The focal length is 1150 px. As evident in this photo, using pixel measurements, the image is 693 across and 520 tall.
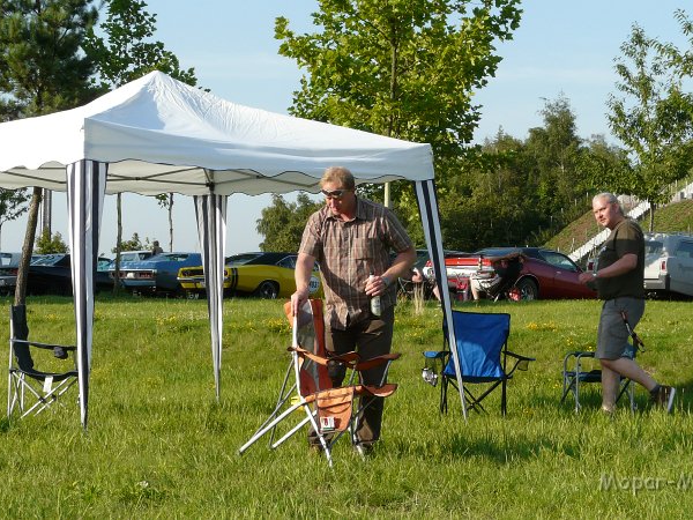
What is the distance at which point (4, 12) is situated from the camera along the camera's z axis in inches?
1135

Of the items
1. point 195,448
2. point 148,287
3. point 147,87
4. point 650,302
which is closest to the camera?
point 195,448

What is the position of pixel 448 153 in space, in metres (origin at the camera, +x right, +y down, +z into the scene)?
(1.87, -1.95, 21.04)

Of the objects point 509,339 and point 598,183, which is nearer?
point 509,339

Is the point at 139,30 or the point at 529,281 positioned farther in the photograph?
the point at 139,30

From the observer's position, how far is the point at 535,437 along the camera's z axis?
7.77 meters

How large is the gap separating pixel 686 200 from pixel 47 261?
96.5 feet

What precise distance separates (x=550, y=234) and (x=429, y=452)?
157 ft

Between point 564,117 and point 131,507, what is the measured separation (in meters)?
63.0

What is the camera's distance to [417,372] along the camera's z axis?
41.2 ft

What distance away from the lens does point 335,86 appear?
63.8 ft

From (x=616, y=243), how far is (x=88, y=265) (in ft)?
13.1

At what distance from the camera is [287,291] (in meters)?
27.1

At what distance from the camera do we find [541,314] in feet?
58.5

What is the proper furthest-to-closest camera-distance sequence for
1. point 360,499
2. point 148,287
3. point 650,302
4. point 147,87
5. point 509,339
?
1. point 148,287
2. point 650,302
3. point 509,339
4. point 147,87
5. point 360,499

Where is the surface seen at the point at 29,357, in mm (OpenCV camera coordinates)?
(-2647, 815, 9696)

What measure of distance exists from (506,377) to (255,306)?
10.9 meters

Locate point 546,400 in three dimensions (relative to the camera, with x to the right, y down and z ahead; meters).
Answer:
(1.80, 1.26, 10.36)

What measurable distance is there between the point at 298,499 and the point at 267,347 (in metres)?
8.36

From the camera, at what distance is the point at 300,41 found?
1941 cm

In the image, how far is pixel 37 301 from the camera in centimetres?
2449

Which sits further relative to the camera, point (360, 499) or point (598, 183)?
point (598, 183)

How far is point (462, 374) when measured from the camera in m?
9.60
